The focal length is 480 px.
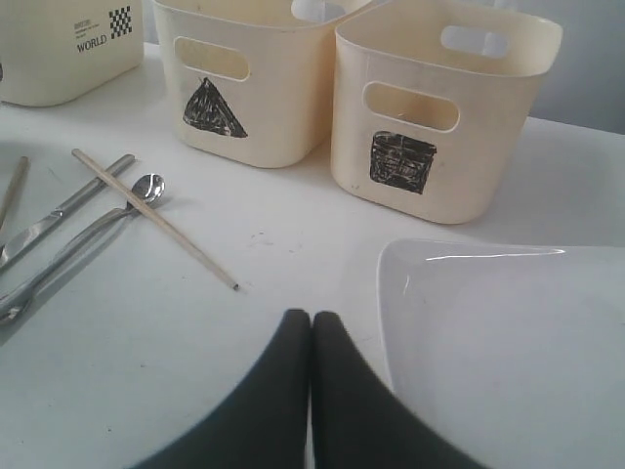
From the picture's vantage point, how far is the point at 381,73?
37.2cm

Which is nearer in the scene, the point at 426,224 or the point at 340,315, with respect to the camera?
the point at 340,315

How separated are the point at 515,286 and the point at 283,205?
0.678 feet

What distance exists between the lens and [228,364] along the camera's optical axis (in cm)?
30.3

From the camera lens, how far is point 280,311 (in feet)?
1.117

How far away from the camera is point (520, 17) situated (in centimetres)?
49.4

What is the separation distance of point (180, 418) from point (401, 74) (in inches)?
10.93

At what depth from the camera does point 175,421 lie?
0.272 metres

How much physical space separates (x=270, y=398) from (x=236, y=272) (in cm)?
29.8

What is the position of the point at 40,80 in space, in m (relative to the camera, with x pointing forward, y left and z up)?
(0.544, 0.303, 0.150)

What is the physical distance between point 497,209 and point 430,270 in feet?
0.405

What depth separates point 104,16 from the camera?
588 millimetres

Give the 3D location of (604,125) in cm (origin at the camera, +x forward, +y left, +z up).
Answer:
(71.8, -43.4, 13.1)

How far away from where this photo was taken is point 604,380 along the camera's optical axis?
308mm

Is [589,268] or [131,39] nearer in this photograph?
[589,268]

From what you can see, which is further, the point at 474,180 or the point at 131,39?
the point at 131,39

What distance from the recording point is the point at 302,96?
1.471ft

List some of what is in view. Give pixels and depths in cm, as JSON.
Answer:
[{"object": "plate", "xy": [508, 342], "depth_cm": 32.9}]
